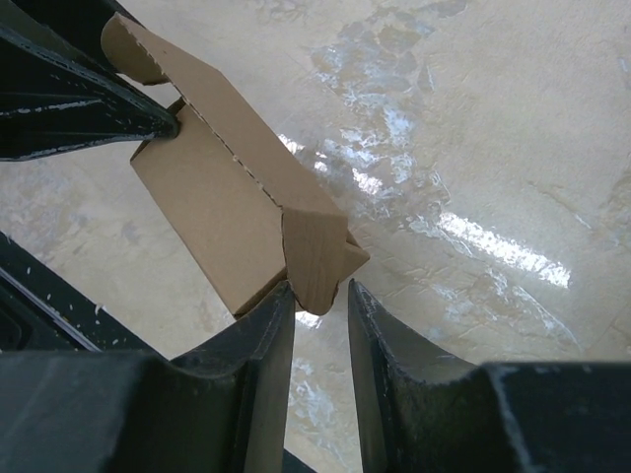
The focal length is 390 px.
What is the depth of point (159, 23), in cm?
34.7
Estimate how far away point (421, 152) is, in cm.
26.4
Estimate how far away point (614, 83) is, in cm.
23.3
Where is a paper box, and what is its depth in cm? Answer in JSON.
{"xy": [252, 216], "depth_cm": 18.1}
